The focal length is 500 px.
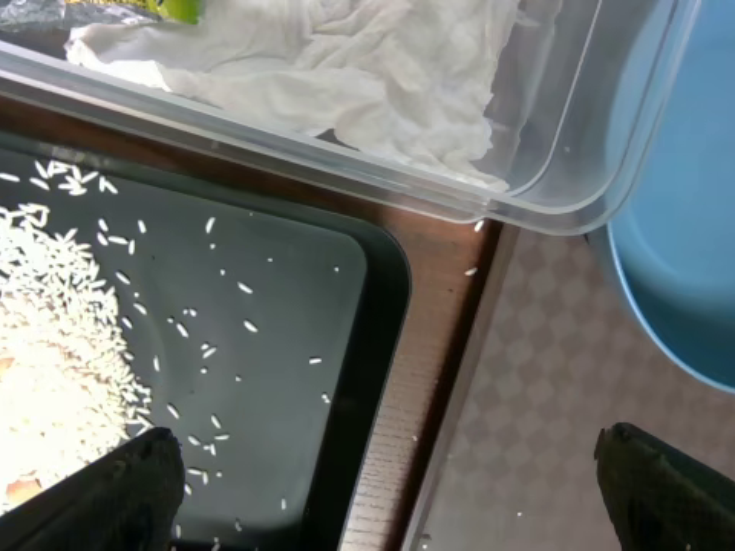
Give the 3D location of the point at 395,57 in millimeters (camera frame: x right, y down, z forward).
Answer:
(11, -86, 195)

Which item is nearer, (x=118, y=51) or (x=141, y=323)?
(x=118, y=51)

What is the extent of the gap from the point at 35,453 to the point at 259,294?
11.4 centimetres

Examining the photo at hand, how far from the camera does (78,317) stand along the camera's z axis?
205mm

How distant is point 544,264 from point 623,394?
8.7 centimetres

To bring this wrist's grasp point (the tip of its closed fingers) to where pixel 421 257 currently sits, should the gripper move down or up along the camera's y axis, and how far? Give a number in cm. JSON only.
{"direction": "up", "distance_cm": 4.2}

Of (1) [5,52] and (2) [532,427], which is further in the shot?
(2) [532,427]

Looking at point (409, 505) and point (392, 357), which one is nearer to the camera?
point (392, 357)

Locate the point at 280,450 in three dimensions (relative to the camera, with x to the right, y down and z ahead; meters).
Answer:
(-0.040, 0.081, 0.231)

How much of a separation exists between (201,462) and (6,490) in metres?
0.078

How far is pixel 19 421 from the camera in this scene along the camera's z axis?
0.208 m

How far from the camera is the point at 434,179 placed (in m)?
0.206

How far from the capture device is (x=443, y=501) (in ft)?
0.821

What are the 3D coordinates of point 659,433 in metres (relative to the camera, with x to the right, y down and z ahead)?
(0.160, 0.087, 0.265)

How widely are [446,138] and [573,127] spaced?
0.205 feet

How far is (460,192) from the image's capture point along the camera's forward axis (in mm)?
213

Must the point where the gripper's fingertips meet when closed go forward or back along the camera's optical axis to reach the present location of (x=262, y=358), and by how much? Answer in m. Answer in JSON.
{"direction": "forward", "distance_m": 0.127}

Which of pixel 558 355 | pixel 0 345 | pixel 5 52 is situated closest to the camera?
pixel 5 52

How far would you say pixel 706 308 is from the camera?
0.802ft

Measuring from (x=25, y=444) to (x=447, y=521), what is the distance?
0.197 m

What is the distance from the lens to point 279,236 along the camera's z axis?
213 mm

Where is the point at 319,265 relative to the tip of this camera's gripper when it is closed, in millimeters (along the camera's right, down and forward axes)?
(-24, -38, 123)

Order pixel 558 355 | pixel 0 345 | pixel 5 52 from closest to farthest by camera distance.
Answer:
pixel 5 52, pixel 0 345, pixel 558 355

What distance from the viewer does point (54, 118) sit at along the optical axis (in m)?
0.193

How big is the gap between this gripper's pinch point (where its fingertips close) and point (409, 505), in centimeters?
17.6

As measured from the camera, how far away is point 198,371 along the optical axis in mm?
218
